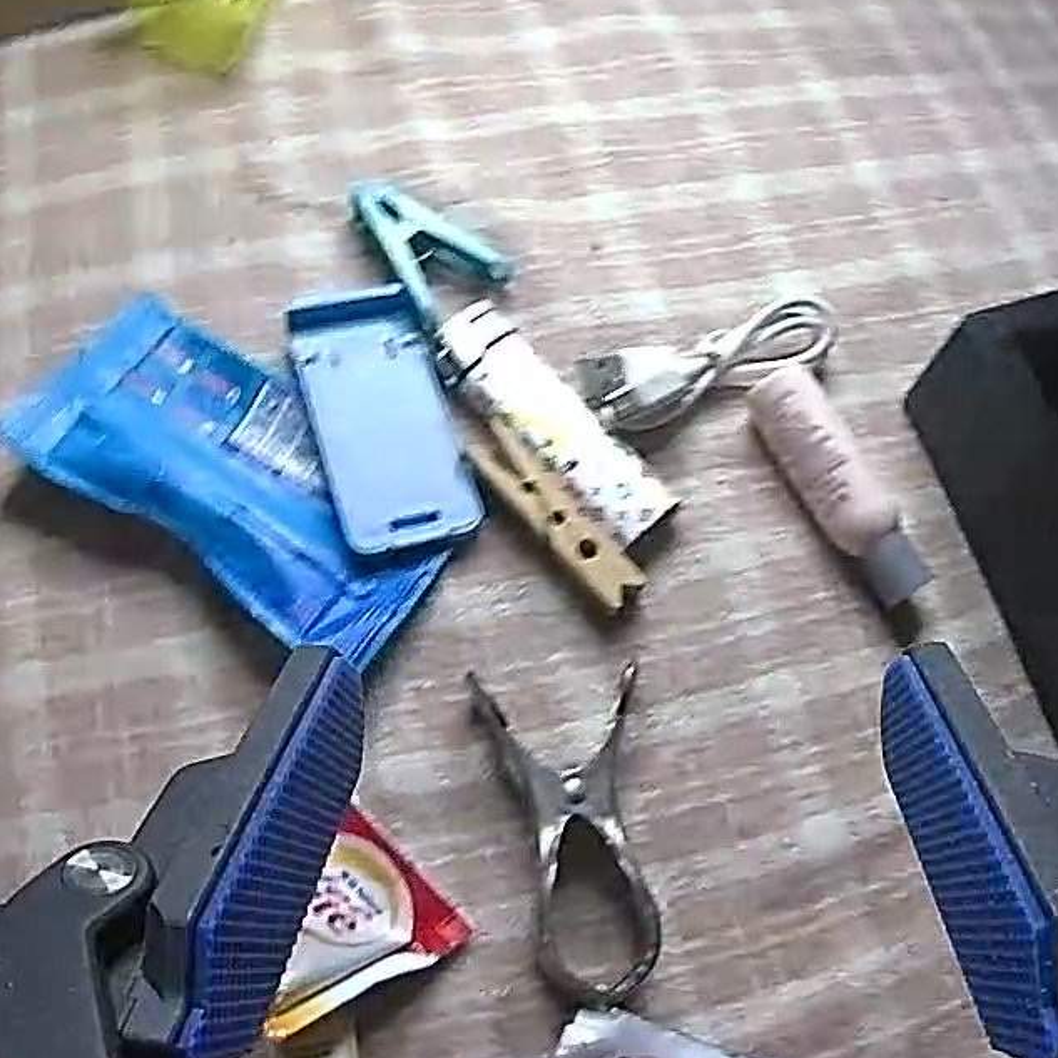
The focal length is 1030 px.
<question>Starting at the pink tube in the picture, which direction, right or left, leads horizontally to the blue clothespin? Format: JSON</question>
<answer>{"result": "left"}</answer>
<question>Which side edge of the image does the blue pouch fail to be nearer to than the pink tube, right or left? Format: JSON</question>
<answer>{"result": "right"}</answer>
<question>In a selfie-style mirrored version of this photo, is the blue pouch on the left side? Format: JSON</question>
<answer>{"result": "no"}</answer>
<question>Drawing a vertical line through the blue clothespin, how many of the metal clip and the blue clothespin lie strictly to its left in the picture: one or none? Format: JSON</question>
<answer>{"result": "none"}</answer>
